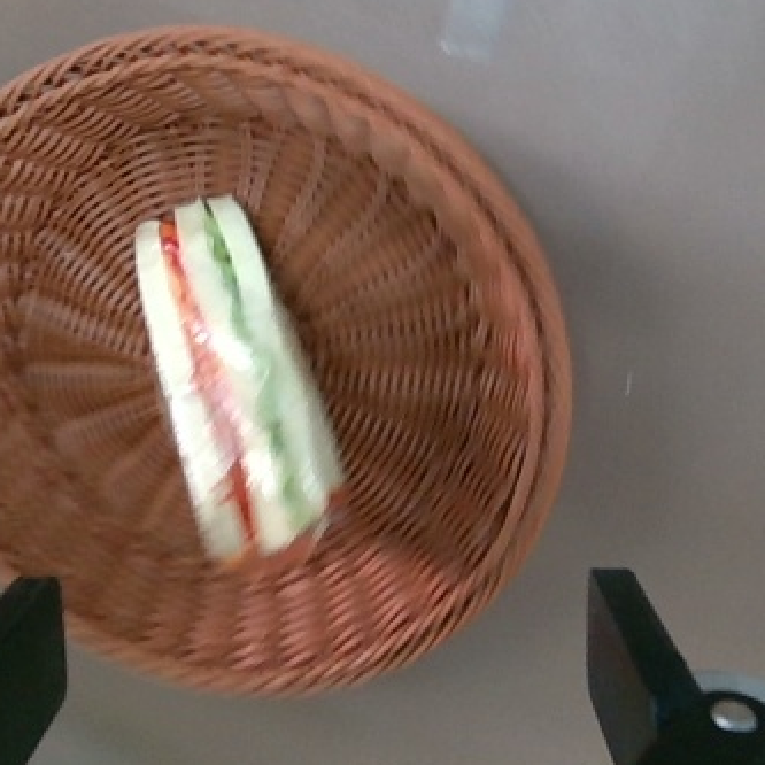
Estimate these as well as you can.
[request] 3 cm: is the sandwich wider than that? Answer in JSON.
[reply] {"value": true}
